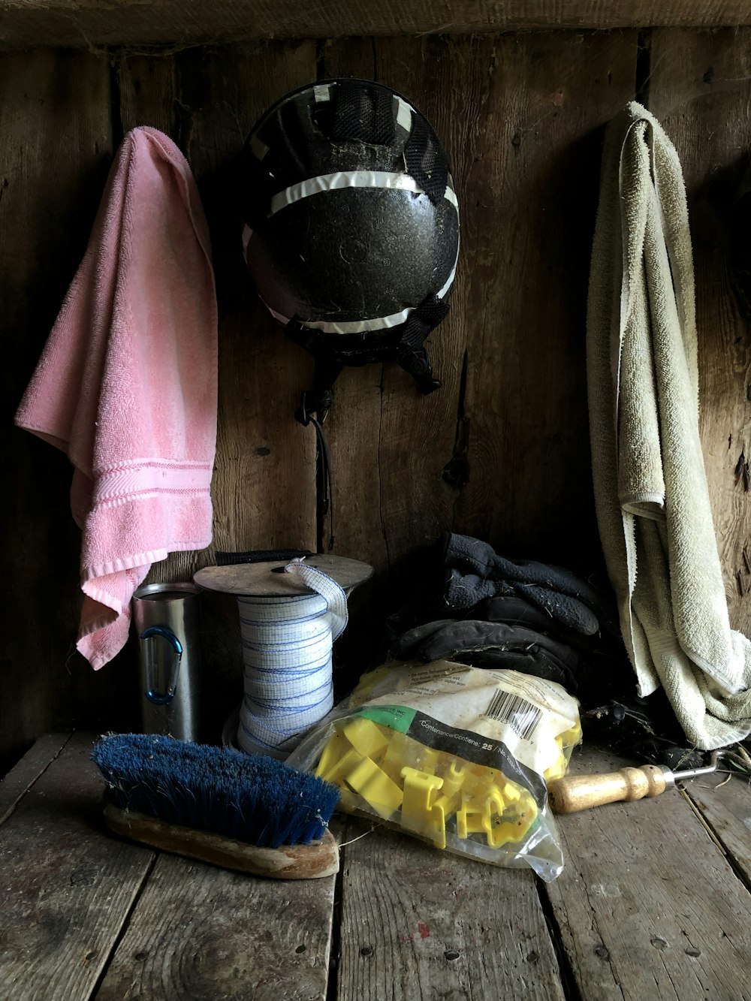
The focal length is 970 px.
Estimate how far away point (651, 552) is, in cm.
91.5
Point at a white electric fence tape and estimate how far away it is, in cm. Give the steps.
Pixel: (288, 660)
Opposite edges: (266, 752), (312, 568)
Span in the image = √((312 − 266)² + (752 − 568)²) = 190 px
Real span ≈ 17.4 cm
Distance from the camera = focal length × real span ÷ span in the image = 970 × 17.4 ÷ 190 = 88.8 cm
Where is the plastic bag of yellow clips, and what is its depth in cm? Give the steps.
Pixel: (452, 757)
Opposite edges: (315, 727), (560, 777)
Span in the image = √((560 − 315)² + (777 − 727)²) = 250 px
Real span ≈ 20.5 cm
Distance from the camera = focal length × real span ÷ span in the image = 970 × 20.5 ÷ 250 = 79.5 cm
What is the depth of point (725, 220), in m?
0.951
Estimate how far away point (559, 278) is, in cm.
97.1
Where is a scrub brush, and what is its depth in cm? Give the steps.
Pixel: (219, 806)
Opposite edges: (93, 760), (336, 842)
Span in the image = √((336 − 93)² + (842 − 760)²) = 256 px
Real span ≈ 19.8 cm
Distance from the camera = focal length × real span ÷ span in the image = 970 × 19.8 ÷ 256 = 75.0 cm
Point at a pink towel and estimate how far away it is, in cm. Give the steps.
Pixel: (132, 384)
Opposite edges: (113, 657), (152, 128)
Span in the image = √((152 − 113)² + (657 − 128)²) = 530 px
Real span ≈ 49.8 cm
Distance from the camera = focal length × real span ÷ span in the image = 970 × 49.8 ÷ 530 = 91.1 cm
